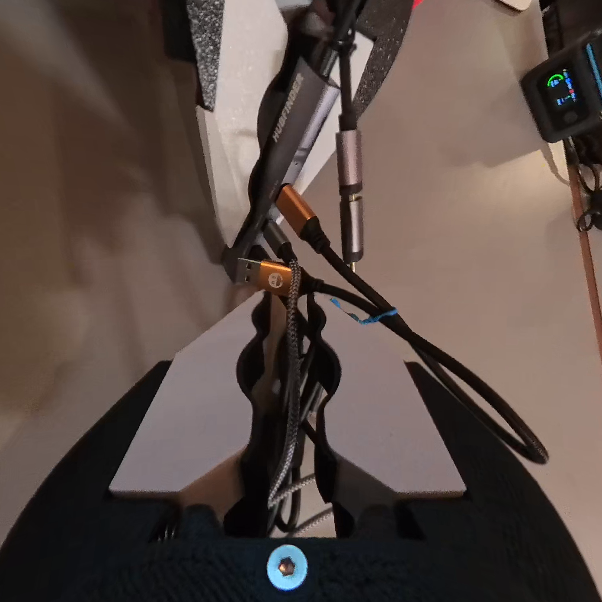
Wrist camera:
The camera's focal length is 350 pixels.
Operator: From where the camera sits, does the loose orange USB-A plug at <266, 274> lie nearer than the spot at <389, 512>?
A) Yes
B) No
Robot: B)
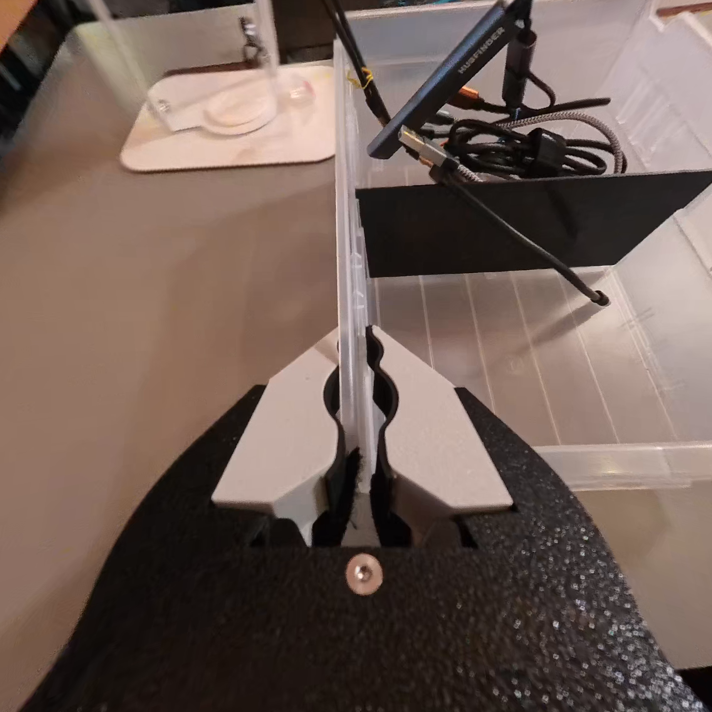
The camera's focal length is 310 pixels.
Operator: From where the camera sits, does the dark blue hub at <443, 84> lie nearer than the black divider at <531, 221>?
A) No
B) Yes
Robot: B)
